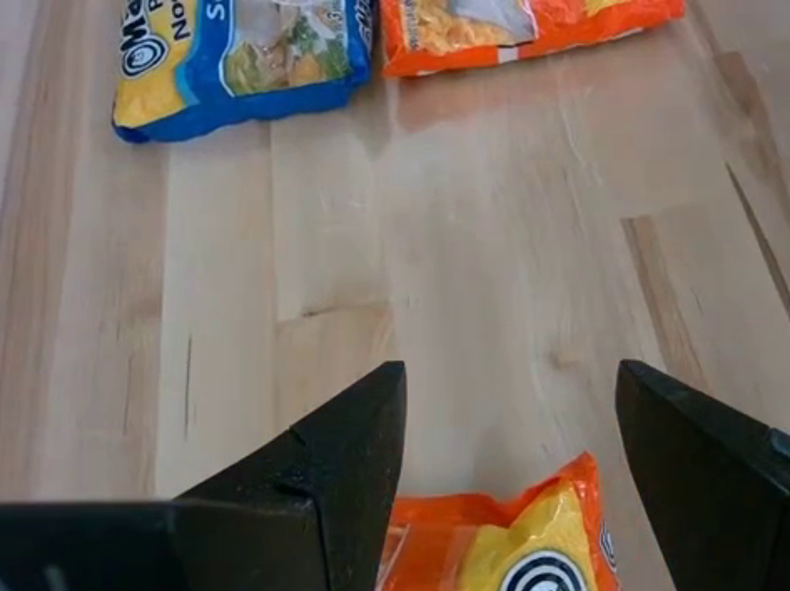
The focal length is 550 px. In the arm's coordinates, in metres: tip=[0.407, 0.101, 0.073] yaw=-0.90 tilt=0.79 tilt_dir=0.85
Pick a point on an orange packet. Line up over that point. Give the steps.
Orange packet: pixel (501, 551)
Spot straight below the gripper: (550, 450)
Offset right in the picture ≈ -0.012 m
Offset up in the picture ≈ -0.029 m
Picture right, in the arm's axes = (cos(yaw), sin(yaw)) = (cos(-0.90), sin(-0.90)) = (0.622, -0.783)
Picture up, in the arm's axes = (-sin(yaw), cos(yaw)) = (0.783, 0.622)
Move = offset right × picture right + offset up × picture up = -0.012 × (0.622, -0.783) + (-0.029) × (0.783, 0.622) = (-0.030, -0.009) m
Target = tip + move = (0.407, 0.101) + (-0.030, -0.009) = (0.377, 0.092) m
Distance to move = √((-0.030)² + (-0.009)²) = 0.031 m
Already lined up (within 0.02 m)? 0.031 ≥ 0.02, so no
